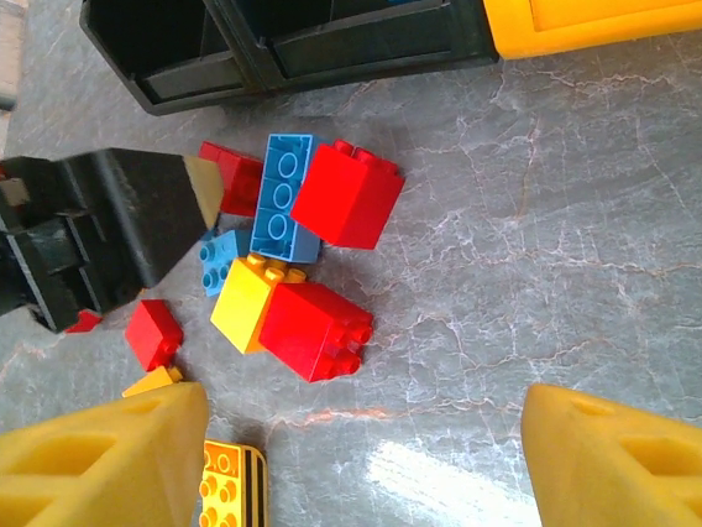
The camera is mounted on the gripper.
claw tip to the blue lego located at (278, 236) distance (millimetres)	165
the red lego located at (317, 332) left-right relation to gripper	left
the red lego located at (317, 332) offset from the gripper tips along pointing direction (millimetres)	103
